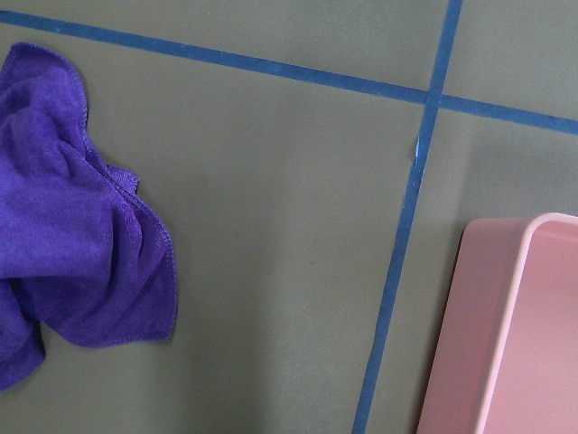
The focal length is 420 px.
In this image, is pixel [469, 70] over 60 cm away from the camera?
No.

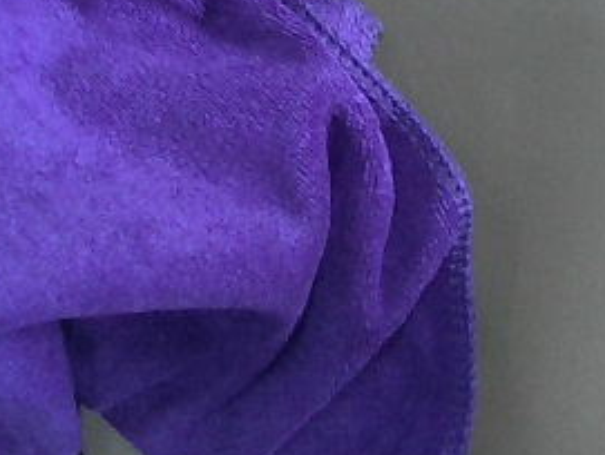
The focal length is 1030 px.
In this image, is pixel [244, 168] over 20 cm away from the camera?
Yes.

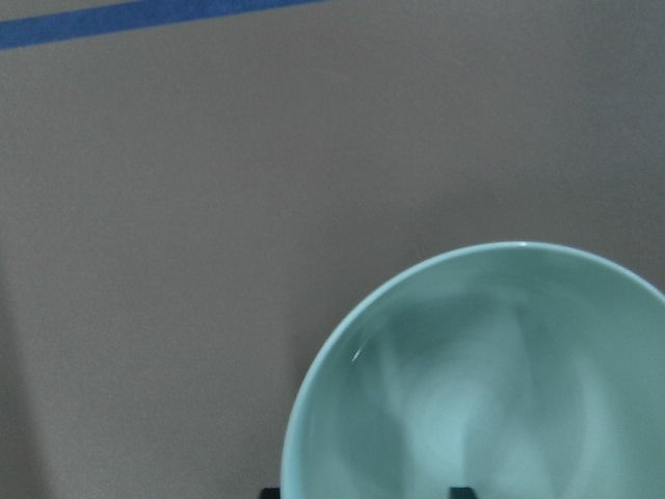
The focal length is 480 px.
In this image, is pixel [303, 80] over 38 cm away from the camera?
No.

